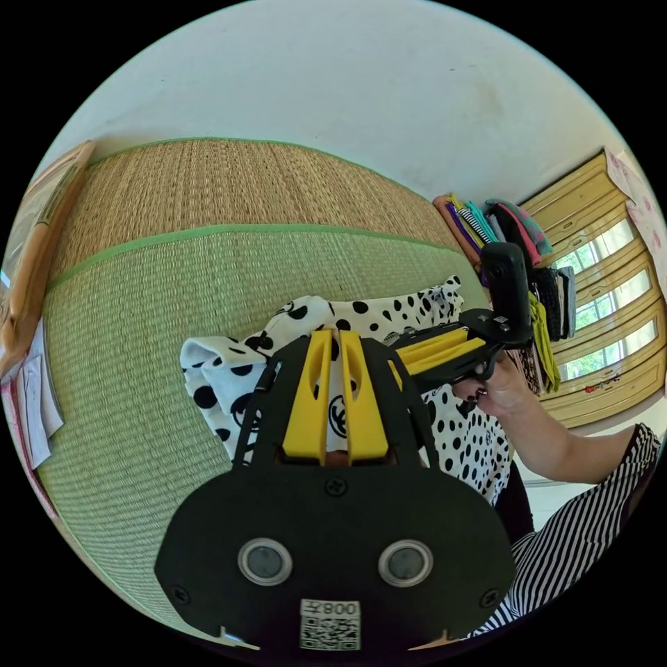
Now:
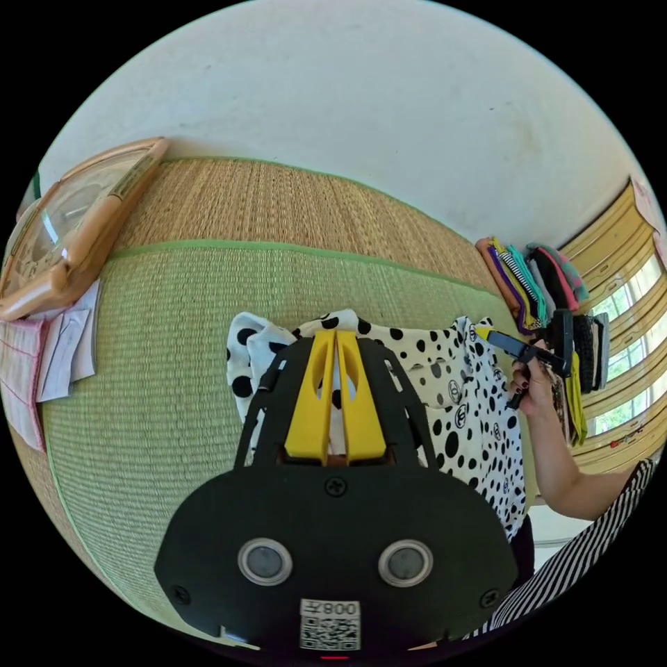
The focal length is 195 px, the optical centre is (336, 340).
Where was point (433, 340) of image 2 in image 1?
[398, 309]
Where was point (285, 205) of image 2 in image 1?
[220, 181]
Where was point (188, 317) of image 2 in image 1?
[131, 335]
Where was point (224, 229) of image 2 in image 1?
[154, 223]
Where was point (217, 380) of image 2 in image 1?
[175, 398]
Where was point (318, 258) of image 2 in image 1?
[262, 234]
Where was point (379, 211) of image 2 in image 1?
[328, 174]
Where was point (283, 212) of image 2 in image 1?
[219, 190]
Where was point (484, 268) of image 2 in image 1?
[443, 225]
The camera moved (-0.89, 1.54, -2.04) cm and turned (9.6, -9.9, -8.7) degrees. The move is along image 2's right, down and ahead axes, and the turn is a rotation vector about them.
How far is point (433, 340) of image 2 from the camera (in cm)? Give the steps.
Same point in image 1: (398, 309)
Lens distortion: too large to triangulate
Depth by eye ≈ 30.6 cm
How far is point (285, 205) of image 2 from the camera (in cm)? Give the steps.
Same point in image 1: (220, 181)
Lens distortion: too large to triangulate
Depth by eye ≈ 28.9 cm
